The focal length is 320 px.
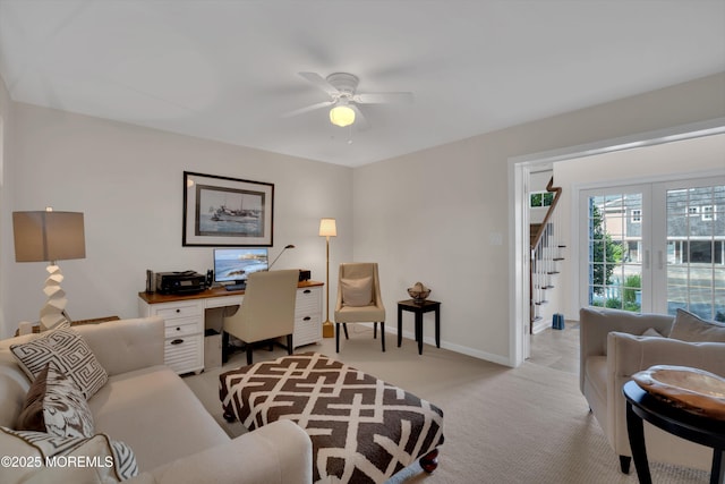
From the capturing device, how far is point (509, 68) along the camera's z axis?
2156 mm

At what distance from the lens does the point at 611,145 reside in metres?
2.63

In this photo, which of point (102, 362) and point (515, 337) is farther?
point (515, 337)

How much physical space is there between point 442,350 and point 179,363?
2678mm

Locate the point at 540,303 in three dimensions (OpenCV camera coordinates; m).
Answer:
(2.51, 0.86, 4.56)

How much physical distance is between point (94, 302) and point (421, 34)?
343 centimetres

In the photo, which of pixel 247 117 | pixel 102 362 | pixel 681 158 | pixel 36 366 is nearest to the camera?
pixel 36 366

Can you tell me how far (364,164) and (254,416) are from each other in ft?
12.4

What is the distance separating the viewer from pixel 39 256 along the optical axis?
189 centimetres

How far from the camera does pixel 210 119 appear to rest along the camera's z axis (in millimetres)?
3033

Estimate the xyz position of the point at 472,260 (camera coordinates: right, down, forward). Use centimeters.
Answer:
(122, 20, 358)

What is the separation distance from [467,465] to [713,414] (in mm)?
1174

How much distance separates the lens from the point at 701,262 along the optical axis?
11.4 ft

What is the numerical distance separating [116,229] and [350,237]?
292 cm

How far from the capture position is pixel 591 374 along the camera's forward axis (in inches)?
80.9

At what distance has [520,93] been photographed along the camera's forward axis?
2512mm

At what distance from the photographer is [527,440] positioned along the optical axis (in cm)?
204

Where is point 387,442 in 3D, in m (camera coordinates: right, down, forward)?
(0.12, 0.92, 1.49)

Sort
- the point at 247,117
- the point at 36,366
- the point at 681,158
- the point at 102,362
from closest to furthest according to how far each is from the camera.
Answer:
the point at 36,366, the point at 102,362, the point at 247,117, the point at 681,158

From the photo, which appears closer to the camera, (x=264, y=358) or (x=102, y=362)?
(x=102, y=362)

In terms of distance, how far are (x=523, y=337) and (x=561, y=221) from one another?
2389mm

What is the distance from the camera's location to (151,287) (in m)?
3.13
